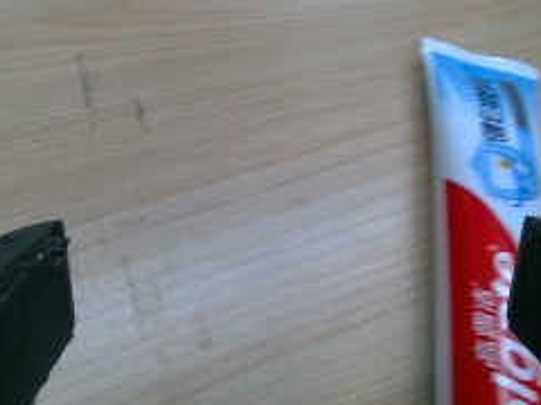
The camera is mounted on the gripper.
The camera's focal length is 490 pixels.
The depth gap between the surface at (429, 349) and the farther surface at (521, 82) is 4 cm.
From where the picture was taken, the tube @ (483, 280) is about 17 cm away.
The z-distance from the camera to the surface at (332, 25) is 24 cm.
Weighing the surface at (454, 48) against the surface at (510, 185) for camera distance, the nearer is the surface at (510, 185).
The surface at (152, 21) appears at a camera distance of 23 cm.
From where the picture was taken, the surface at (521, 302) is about 10 cm away.
